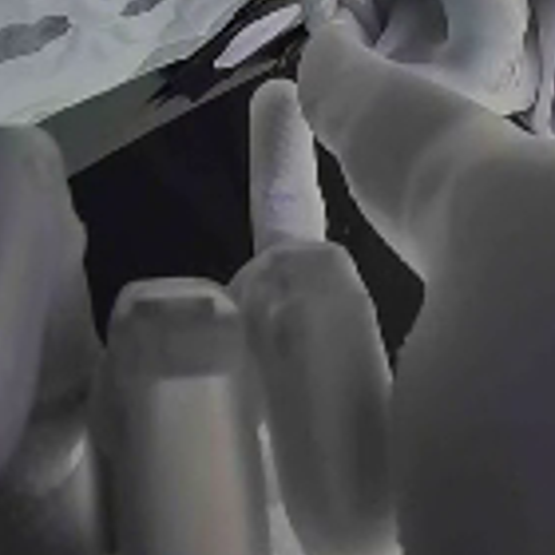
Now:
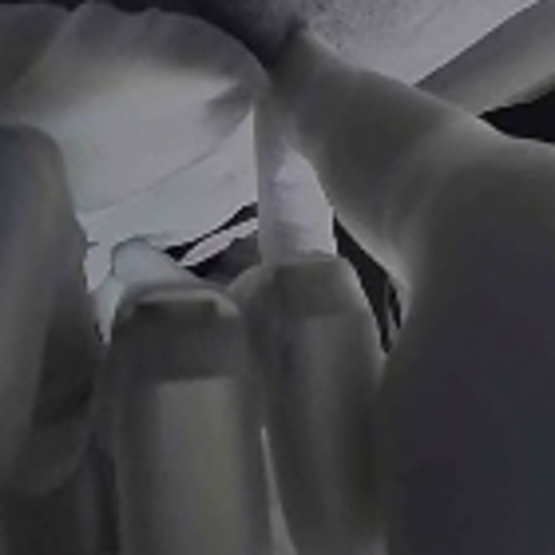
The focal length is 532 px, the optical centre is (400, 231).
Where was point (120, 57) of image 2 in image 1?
out of view
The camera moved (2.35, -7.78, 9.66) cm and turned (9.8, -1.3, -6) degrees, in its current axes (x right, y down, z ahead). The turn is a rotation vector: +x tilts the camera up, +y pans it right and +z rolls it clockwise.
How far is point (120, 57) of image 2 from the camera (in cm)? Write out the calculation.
Same point in image 1: out of view, so can't triangulate
Estimated depth ≈ 8.3 cm
